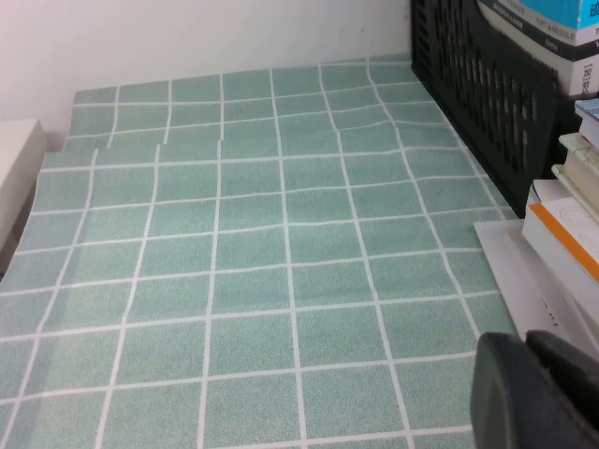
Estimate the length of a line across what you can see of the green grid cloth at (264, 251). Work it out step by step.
Actual size ≈ 30.7 cm
Edges: (16, 252), (481, 251)
Size in pixels = sqrt((481 - 16)^2 + (252 - 251)^2) = 465 px
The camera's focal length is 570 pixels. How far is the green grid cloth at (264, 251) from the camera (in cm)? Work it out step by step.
Depth = focal length * actual size / size in pixels = 570 * 30.7 / 465 = 37.6 cm
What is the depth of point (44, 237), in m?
0.397
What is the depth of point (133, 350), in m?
0.320
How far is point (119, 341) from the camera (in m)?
0.326
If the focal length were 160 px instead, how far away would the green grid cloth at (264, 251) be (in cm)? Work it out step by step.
Depth = focal length * actual size / size in pixels = 160 * 30.7 / 465 = 10.6 cm
